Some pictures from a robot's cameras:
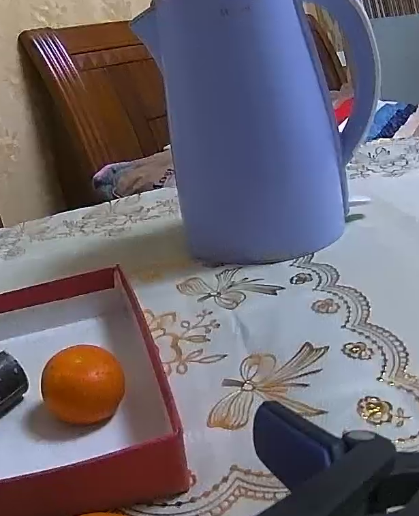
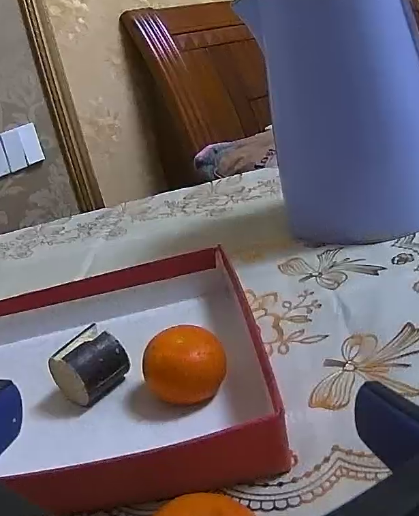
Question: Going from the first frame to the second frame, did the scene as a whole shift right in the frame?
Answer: yes

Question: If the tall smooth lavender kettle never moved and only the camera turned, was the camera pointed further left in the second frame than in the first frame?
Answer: yes

